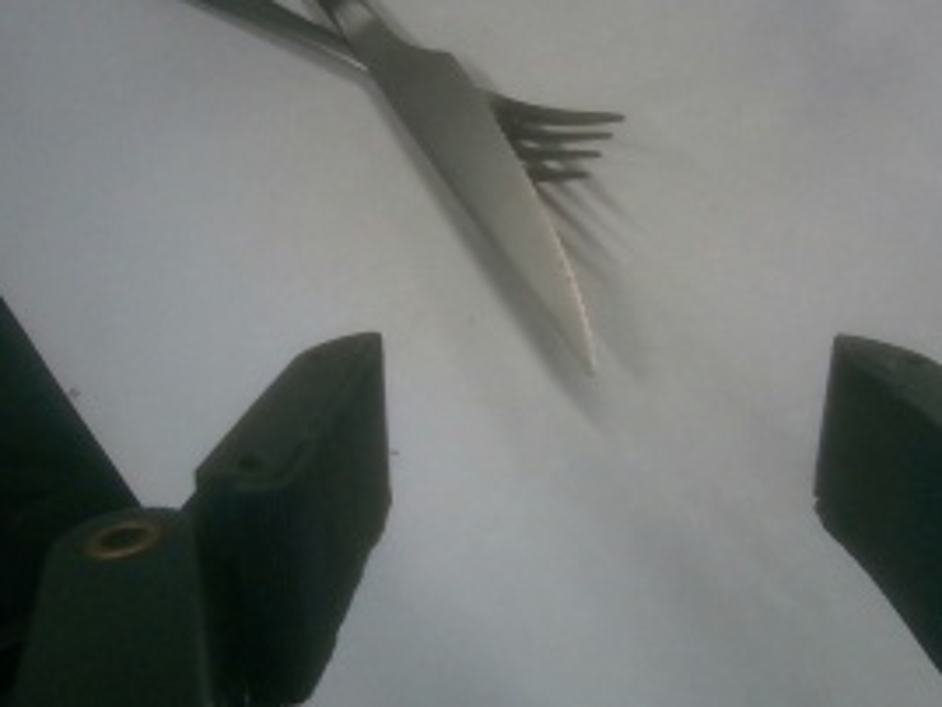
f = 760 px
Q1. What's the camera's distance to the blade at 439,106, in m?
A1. The camera is 0.20 meters from the blade at 439,106.

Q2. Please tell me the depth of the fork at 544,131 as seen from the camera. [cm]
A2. Roughly 20 centimeters from the viewpoint.

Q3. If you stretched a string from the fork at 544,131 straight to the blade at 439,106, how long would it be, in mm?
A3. Best guess: 28 millimeters.

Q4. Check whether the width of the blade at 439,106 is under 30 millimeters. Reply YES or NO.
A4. YES

